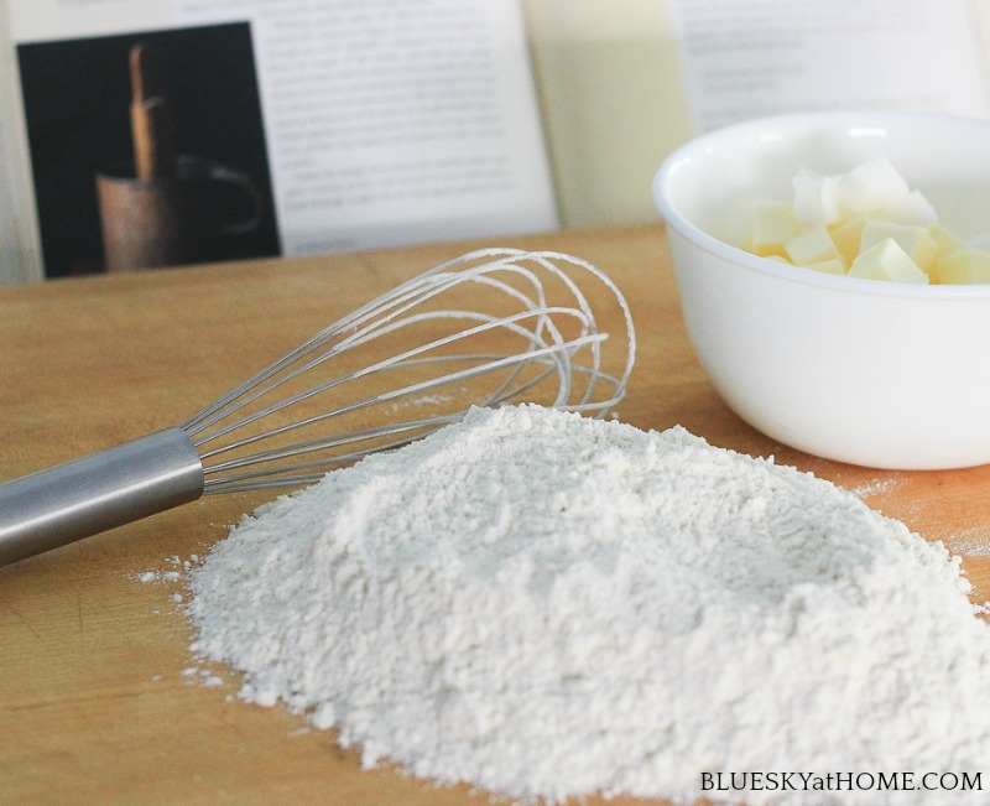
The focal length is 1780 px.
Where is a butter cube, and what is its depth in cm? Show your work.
Pixel: (886, 264)
Opposite edges: (854, 260), (927, 275)
Size in the image = √((927 - 854)² + (275 - 260)²) = 75 px
Actual size ≈ 2.1 cm
Distance from the camera = focal length × actual size / size in the image = 1780 × 2.1 / 75 = 49.8 cm
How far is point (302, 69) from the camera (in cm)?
69.9
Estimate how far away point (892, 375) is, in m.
0.493
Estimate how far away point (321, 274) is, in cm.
63.2
